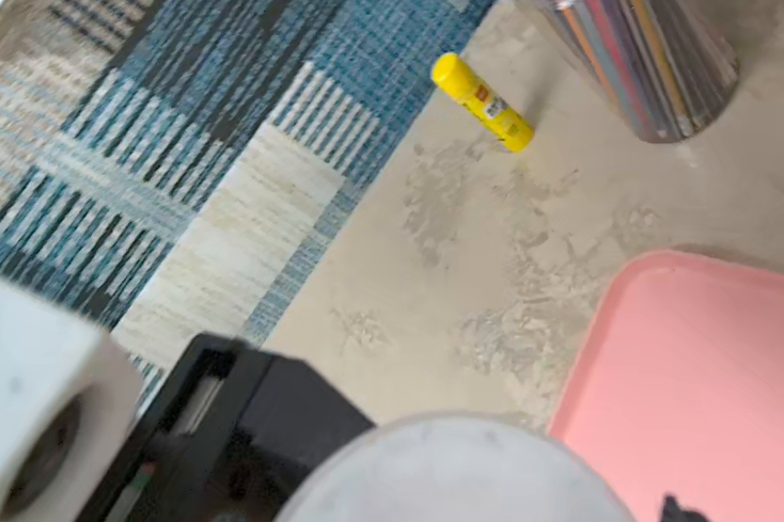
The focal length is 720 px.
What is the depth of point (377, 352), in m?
0.58
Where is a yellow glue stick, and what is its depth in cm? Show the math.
Pixel: (457, 80)
Edge pixels: (436, 60), (526, 145)
Span in pixels = sqrt((526 - 436)^2 + (145 - 60)^2) = 124 px
True span ≈ 10.1 cm
Depth = focal length * true span / span in pixels = 720 * 10.1 / 124 = 58.6 cm
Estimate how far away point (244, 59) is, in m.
0.69
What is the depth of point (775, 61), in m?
0.46
